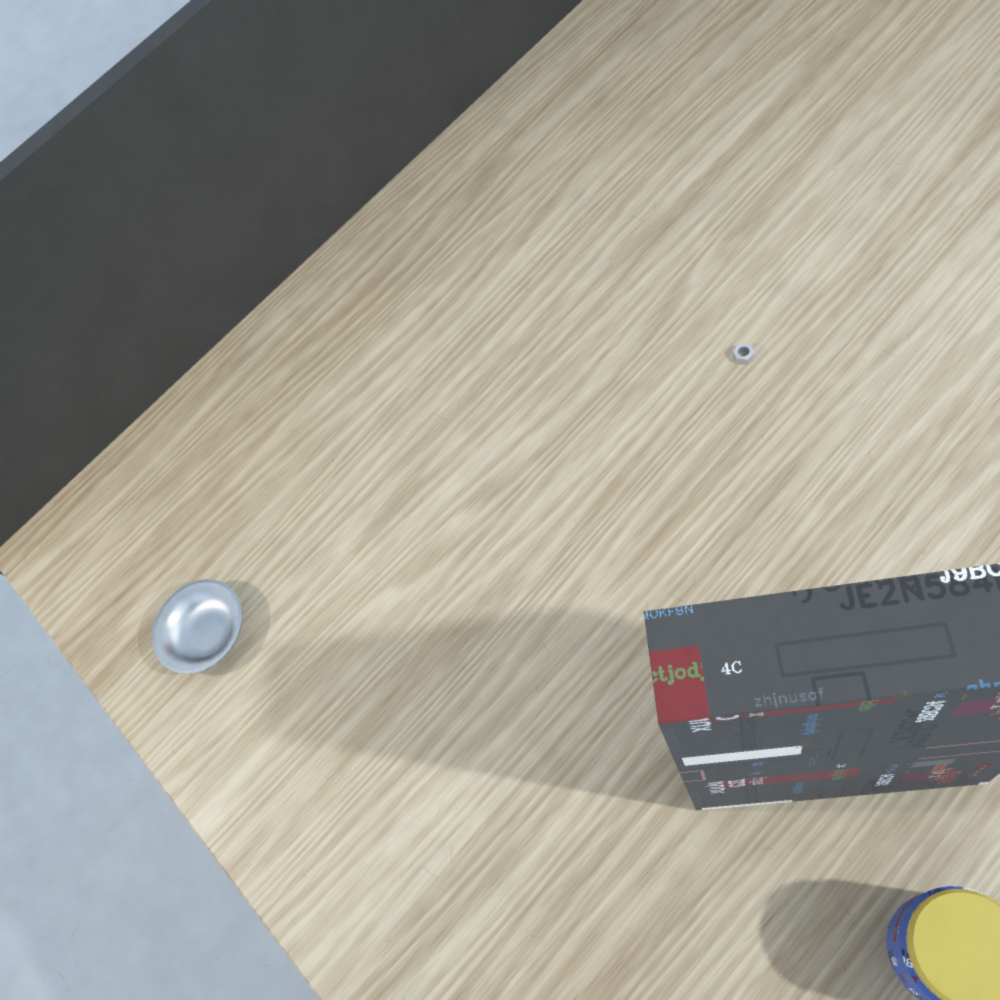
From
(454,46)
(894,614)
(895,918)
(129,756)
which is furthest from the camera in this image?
(129,756)

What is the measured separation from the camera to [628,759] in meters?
0.69

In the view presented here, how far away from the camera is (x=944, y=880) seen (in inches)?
23.98

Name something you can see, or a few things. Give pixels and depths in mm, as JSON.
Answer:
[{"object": "box", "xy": [832, 689], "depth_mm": 412}]

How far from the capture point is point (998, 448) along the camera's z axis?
72.7 centimetres

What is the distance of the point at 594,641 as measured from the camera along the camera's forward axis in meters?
0.74

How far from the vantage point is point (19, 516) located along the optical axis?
3.060 feet

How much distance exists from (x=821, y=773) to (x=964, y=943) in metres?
0.11

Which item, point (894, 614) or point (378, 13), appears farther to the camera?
point (378, 13)

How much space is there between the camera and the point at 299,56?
86.5 cm

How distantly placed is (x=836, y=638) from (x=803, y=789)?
0.23 metres

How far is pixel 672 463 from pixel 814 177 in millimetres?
331

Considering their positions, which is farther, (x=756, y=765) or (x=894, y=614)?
(x=756, y=765)

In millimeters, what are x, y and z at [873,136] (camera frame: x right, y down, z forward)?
(359, -350, 891)

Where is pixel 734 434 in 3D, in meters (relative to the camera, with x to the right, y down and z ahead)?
(0.200, -0.056, 0.789)

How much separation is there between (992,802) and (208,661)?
2.031 ft

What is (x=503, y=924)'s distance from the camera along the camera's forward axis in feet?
2.18

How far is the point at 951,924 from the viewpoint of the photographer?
1.700ft
